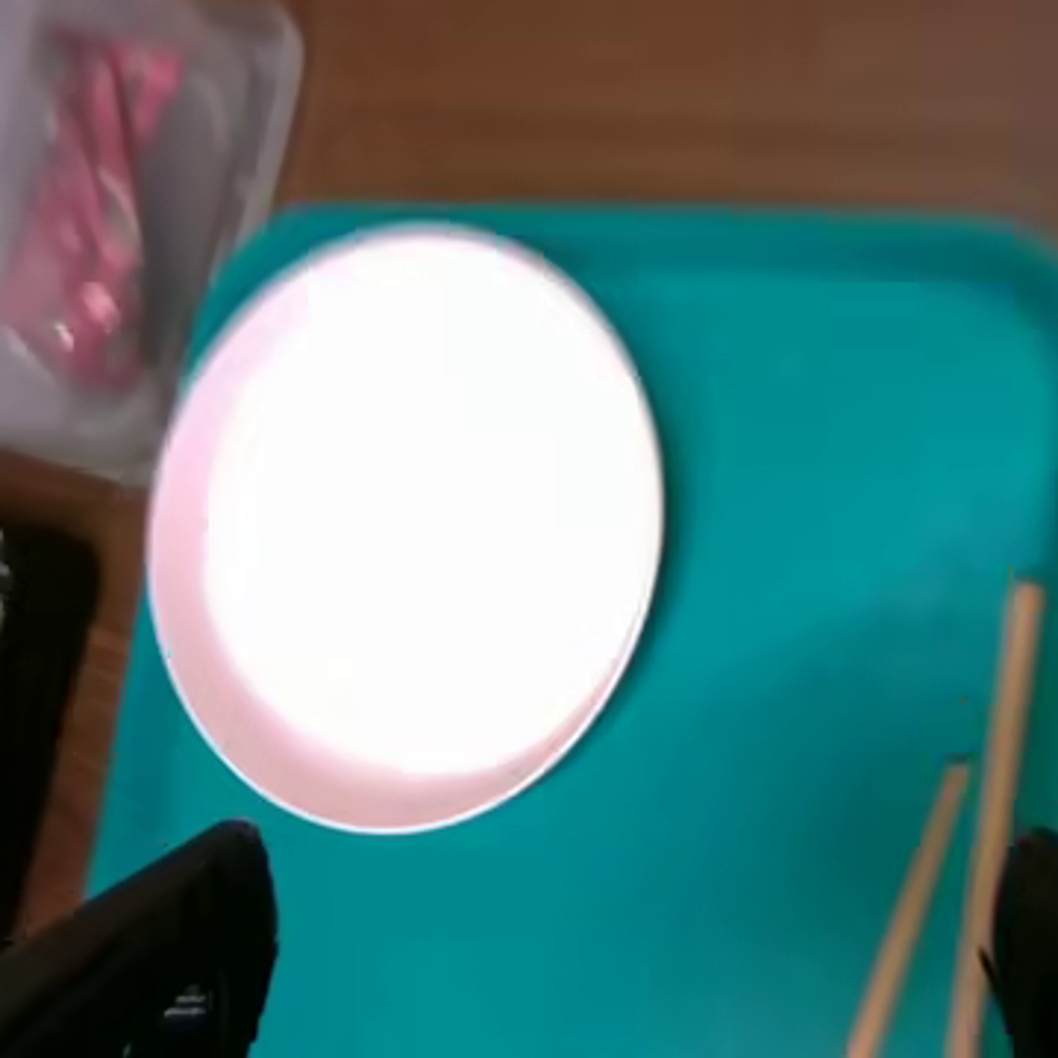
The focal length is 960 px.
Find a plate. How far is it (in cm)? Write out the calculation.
Pixel: (409, 515)
Opposite edges: (333, 827), (480, 237)
Size in the image = √((480 - 333)² + (827 - 237)²) = 608 px
Physical size ≈ 17.9 cm
Distance from the camera = focal length × physical size / size in the image = 960 × 17.9 / 608 = 28.3 cm
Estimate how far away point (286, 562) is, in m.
0.314
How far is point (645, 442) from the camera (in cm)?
25.6
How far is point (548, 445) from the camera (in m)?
0.284
